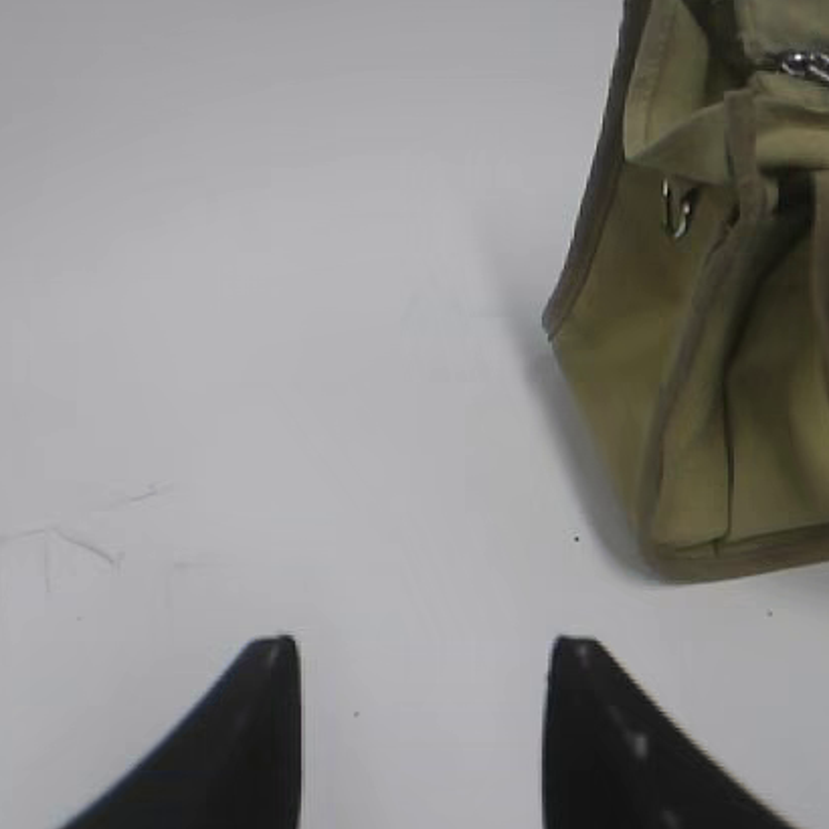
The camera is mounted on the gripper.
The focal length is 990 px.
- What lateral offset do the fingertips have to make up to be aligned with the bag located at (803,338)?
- right 15.0 cm
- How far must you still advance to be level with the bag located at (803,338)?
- ~27.4 cm
